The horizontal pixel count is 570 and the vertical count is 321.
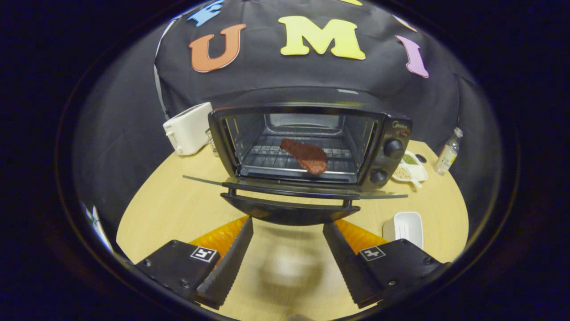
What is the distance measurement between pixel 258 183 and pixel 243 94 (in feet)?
1.54

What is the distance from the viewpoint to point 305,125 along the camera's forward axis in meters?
0.44

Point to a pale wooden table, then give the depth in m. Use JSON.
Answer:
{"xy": [178, 209], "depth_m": 0.241}

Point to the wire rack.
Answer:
[267,158]

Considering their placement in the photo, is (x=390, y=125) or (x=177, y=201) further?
(x=177, y=201)

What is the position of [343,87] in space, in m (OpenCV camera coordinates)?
(0.220, -0.354, 0.474)

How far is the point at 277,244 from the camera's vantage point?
19.4 cm

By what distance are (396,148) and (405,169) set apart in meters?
0.22

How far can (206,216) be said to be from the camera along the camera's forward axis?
23.6cm

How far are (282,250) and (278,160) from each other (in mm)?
216

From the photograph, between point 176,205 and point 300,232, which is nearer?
point 300,232

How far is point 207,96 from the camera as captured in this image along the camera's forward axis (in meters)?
0.53

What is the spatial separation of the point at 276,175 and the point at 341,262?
0.772 ft

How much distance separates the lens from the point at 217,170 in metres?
0.37

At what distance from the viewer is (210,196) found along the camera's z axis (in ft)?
0.94

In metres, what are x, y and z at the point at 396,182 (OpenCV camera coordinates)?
(0.285, 0.059, 0.296)

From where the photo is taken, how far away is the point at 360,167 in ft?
0.83

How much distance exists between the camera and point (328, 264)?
157 mm
